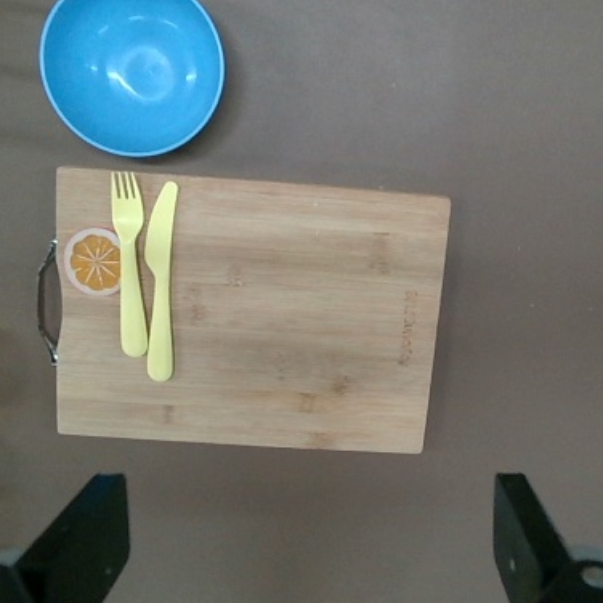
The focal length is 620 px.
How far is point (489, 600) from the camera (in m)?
0.621
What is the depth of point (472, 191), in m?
0.546
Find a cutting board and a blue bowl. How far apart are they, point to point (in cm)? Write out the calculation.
Cutting board: pixel (308, 286), depth: about 54.0 cm
Blue bowl: pixel (130, 48), depth: about 49.3 cm
Gap in the image plane: about 23.7 cm
Depth gap = 54.0 - 49.3 = 4.7 cm
Straight-line distance = sqrt(gap in the image plane^2 + depth gap^2) = sqrt(23.7^2 + 4.7^2) = 24.2 cm
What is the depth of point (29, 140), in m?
0.515
